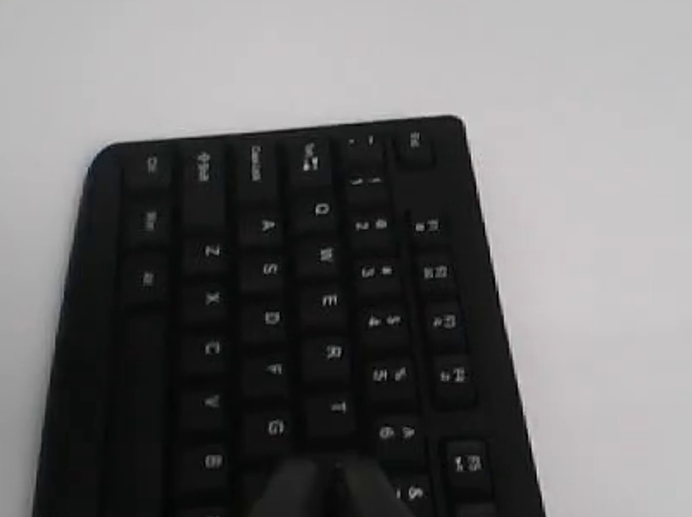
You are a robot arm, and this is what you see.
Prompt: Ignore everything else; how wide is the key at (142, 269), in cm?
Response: approx. 1.5 cm

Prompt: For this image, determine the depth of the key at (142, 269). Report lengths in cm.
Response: approx. 28.2 cm

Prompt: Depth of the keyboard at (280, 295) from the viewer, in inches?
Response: approx. 10.9 in

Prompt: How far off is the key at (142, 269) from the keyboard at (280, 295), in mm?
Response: approx. 47 mm

